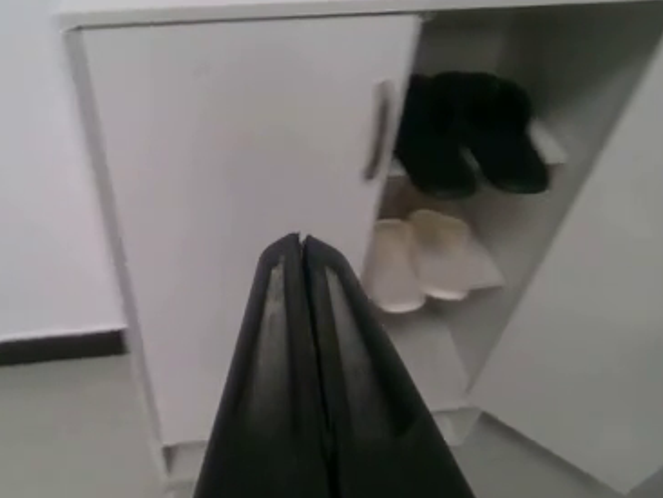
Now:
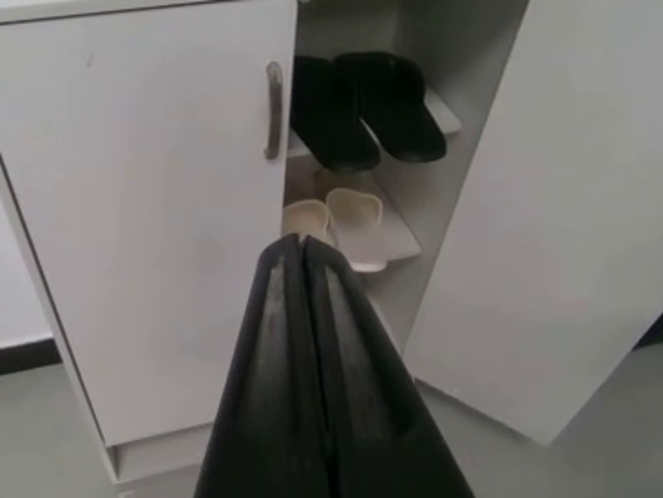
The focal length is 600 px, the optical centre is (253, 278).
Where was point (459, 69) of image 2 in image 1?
[571, 99]
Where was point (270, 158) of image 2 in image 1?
[367, 178]
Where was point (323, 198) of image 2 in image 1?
[406, 218]
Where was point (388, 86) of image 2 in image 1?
[491, 110]
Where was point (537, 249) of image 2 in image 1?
[638, 295]
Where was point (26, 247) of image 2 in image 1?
[114, 245]
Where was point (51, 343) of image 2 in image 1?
[122, 334]
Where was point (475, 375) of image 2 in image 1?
[550, 419]
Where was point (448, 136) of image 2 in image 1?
[551, 168]
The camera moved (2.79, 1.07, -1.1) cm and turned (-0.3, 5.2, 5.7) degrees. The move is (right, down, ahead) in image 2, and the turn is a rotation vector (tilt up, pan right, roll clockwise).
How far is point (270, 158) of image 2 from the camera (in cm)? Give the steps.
Match in image 1: (367, 178)
Lens distortion: small
Without the rotation = (367, 178) rotated by (0.3, -5.2, -5.7) degrees = (301, 168)
Shift in x = 301 - 270 = 31 px
Pixels from centre = 301 - 253 = 48 px
Depth = (focal length * move right - pixels from centre * move ahead) / shift = (600 * 2.79 - 48 * (-1.1)) / 31 = (1674 - (-52.8)) / 31 = 1726.8 / 31 = 55.7 cm
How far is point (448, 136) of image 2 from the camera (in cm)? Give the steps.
Match in image 1: (551, 168)
Lens distortion: small
Without the rotation = (551, 168) rotated by (0.3, -5.2, -5.7) degrees = (474, 144)
Shift in x = 474 - 448 = 26 px
Pixels from centre = 474 - 253 = 221 px
Depth = (focal length * move right - pixels from centre * move ahead) / shift = (600 * 2.79 - 221 * (-1.1)) / 26 = (1674 - (-243.1)) / 26 = 1917.1 / 26 = 73.7 cm
